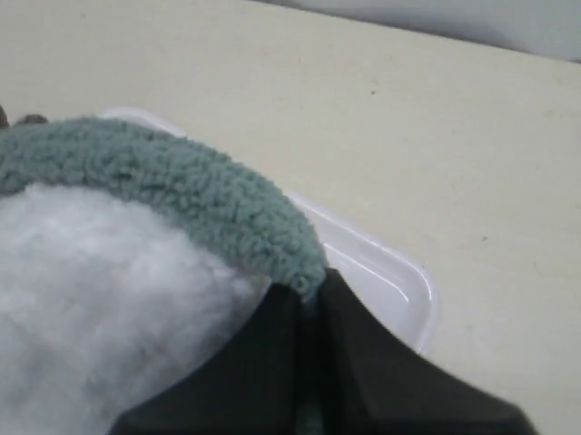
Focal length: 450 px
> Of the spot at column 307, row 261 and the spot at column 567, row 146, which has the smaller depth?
spot at column 307, row 261
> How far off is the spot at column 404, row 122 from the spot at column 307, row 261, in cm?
24.4
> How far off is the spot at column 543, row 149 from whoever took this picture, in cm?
32.7
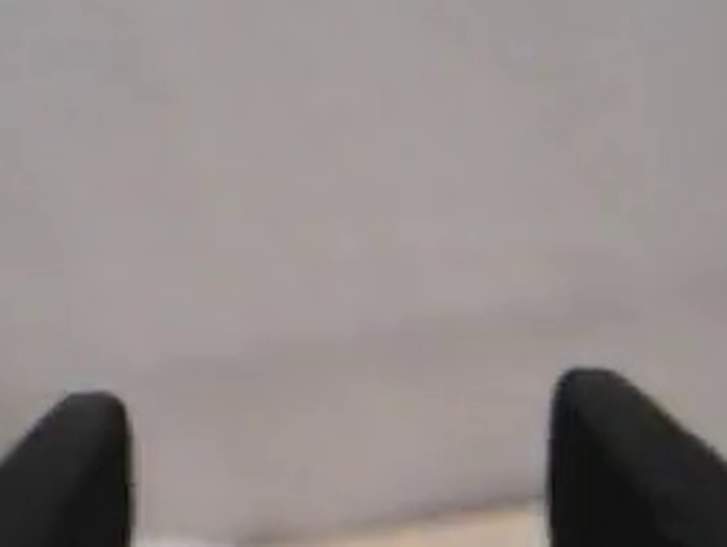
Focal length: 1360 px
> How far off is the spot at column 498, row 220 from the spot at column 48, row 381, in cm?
25.6
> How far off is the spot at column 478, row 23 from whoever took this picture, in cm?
66.1
